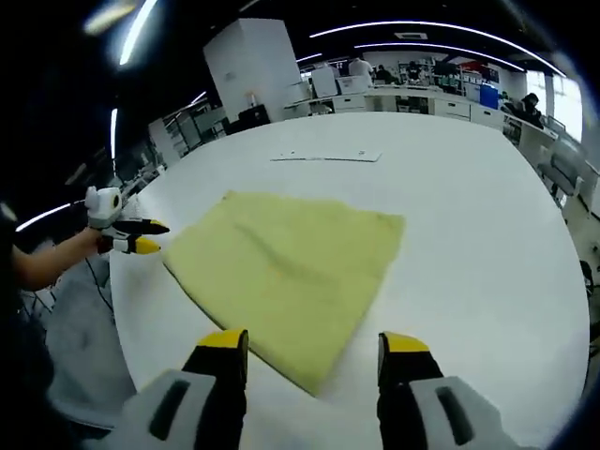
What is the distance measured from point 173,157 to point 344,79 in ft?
17.569

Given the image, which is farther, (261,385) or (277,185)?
(277,185)

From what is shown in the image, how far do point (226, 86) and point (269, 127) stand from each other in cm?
222.2

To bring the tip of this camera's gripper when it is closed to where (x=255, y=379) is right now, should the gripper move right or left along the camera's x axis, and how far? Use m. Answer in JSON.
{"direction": "left", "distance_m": 0.060}

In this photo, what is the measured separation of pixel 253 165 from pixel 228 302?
1.457 ft

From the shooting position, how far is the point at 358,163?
1.253ft

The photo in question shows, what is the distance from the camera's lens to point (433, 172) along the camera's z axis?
0.303m

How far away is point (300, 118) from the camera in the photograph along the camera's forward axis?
988 millimetres

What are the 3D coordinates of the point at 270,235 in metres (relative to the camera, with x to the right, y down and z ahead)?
(-0.054, -0.007, 0.273)

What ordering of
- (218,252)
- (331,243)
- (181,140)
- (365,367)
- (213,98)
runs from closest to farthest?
(365,367) < (331,243) < (218,252) < (213,98) < (181,140)

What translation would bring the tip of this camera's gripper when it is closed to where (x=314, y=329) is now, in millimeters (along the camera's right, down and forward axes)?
(-7, 25, 40)

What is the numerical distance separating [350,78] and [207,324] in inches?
94.84

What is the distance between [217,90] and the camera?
2190 mm

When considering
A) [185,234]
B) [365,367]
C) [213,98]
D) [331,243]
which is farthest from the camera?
[213,98]

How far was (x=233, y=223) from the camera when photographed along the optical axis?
323mm

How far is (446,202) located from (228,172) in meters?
0.591

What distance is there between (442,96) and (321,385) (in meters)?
2.603

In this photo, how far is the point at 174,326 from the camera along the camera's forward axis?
0.655 ft

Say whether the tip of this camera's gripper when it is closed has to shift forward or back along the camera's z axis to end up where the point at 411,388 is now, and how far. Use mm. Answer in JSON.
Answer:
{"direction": "back", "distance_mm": 76}

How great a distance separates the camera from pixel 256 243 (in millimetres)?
269

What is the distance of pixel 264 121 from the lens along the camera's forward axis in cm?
227.4

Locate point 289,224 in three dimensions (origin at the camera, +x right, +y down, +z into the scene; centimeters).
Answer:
(-2.9, -2.3, 28.1)

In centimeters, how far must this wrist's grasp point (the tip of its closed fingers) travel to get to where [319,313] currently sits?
5.2

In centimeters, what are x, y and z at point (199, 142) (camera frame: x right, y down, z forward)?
(-334.5, -300.3, 480.4)

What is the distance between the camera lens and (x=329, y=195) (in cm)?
31.8

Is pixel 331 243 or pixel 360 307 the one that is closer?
pixel 360 307
